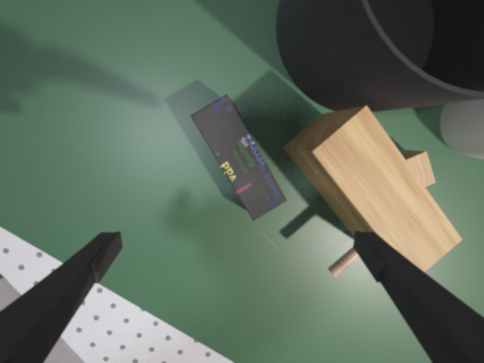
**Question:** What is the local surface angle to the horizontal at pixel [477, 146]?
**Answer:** 89 deg

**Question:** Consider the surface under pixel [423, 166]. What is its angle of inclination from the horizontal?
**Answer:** 0 deg

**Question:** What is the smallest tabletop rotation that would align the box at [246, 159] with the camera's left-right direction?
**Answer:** 60 deg

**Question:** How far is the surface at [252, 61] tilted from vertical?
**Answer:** 90 deg

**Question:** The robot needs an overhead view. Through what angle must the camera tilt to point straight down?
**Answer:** 11 deg

